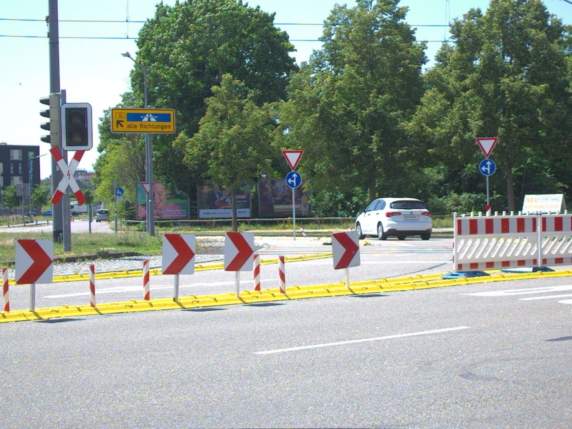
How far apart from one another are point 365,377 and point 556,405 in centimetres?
171

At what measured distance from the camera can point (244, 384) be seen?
9377mm

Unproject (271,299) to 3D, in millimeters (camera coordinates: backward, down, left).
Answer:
(-16316, 1123, 200)

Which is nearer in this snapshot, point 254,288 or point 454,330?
point 454,330

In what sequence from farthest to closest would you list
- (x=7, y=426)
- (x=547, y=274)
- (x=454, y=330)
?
(x=547, y=274)
(x=454, y=330)
(x=7, y=426)

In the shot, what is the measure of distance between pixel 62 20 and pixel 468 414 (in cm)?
2809

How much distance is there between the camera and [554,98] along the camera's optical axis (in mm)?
59315

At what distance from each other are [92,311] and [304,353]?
4.18m

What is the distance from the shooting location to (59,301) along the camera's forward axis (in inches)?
637

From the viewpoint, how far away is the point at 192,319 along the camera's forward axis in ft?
46.1

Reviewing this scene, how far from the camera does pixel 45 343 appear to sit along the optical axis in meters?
11.8

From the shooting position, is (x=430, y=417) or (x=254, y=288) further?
(x=254, y=288)

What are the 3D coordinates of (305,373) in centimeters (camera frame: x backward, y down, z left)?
(-997, 129, -16)

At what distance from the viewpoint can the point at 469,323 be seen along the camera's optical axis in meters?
13.6

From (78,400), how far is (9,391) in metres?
0.64

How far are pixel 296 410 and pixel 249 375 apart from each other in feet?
5.03

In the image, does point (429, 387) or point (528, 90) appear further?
point (528, 90)

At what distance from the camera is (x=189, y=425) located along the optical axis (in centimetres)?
788

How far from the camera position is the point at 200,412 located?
26.9 ft

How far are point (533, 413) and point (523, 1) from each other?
1936 inches

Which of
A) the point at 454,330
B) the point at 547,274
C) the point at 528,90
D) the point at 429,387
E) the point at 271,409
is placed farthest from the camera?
the point at 528,90

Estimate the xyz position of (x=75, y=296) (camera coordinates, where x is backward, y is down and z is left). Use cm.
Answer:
(-1676, 111, 287)

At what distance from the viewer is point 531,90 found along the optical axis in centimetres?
5395
